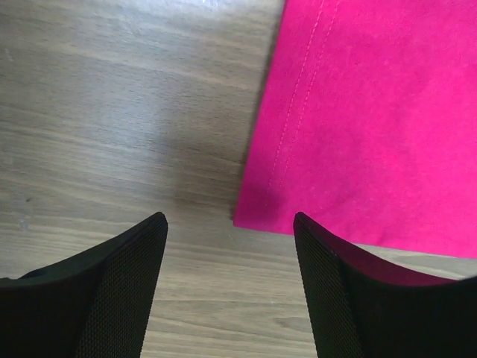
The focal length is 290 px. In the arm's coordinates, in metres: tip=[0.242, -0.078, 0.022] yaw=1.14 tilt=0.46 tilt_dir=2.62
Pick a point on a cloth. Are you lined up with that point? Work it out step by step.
Cloth: pixel (365, 142)
Where the gripper would land: (229, 200)
Error right in the picture ≈ 0.072 m
Error up in the picture ≈ 0.032 m
Picture right, in the arm's axes = (cos(yaw), sin(yaw)) = (cos(1.14), sin(1.14)) = (0.418, 0.909)
Picture up, in the arm's axes = (-sin(yaw), cos(yaw)) = (-0.909, 0.418)
Move = error right × picture right + error up × picture up = 0.072 × (0.418, 0.909) + 0.032 × (-0.909, 0.418) = (0.001, 0.079) m
Goal = tip + move = (0.242, -0.078) + (0.001, 0.079) = (0.243, 0.001) m
Distance to move = √(0.001² + 0.079²) = 0.079 m
Lined up (within 0.02 m)? 0.079 ≥ 0.02, so no
